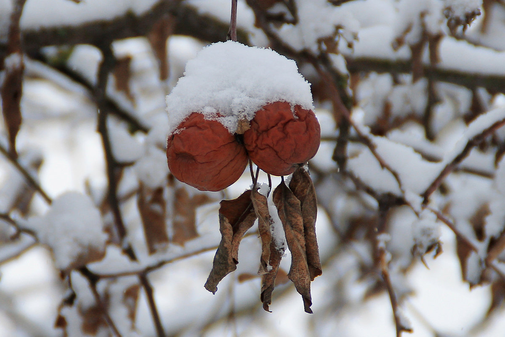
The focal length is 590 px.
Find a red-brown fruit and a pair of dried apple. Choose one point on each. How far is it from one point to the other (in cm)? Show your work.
Red-brown fruit: pixel (205, 154), depth ≈ 34.0 cm
Pair of dried apple: pixel (229, 156), depth ≈ 34.9 cm
Difference in the image plane ≈ 1.3 cm
Depth difference = 34.9 - 34.0 = 0.9 cm
Straight-line distance = √(difference in the image plane² + depth difference²) = √(1.3² + 0.9²) = 1.6 cm
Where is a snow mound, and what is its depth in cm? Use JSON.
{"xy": [235, 84], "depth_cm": 35.1}
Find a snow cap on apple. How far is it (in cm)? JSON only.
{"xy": [239, 110], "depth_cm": 34.5}
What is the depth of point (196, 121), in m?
0.342
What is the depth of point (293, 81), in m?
0.350
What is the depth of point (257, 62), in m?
0.357
